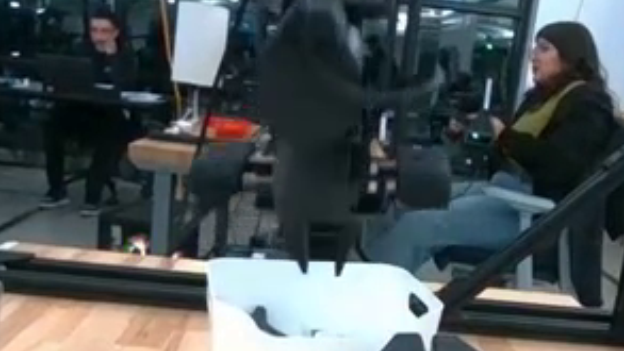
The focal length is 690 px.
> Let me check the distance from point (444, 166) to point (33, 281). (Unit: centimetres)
approx. 48.2cm
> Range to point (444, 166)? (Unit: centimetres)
approx. 49.2cm
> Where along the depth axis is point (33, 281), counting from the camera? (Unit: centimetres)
approx. 74.9cm
